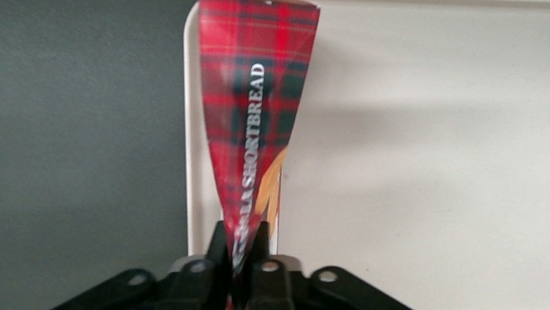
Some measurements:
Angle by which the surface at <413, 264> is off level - 0°
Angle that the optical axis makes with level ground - 76°
